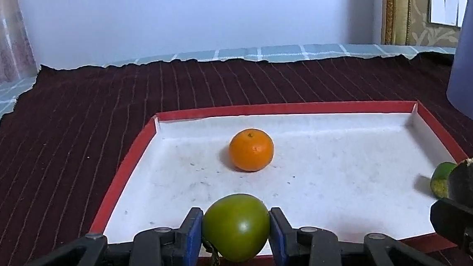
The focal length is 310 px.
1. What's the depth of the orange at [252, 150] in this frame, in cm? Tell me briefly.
Relative to the camera, the orange at [252, 150] sits at a depth of 29 cm.
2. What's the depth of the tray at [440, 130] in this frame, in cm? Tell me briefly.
Relative to the camera, the tray at [440, 130] sits at a depth of 28 cm.
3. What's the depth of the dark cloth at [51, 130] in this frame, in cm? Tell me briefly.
Relative to the camera, the dark cloth at [51, 130] sits at a depth of 41 cm.
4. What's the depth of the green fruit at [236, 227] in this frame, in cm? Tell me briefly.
Relative to the camera, the green fruit at [236, 227] sits at a depth of 13 cm.
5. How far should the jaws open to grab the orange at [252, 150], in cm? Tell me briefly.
The width of the orange at [252, 150] is 4 cm.
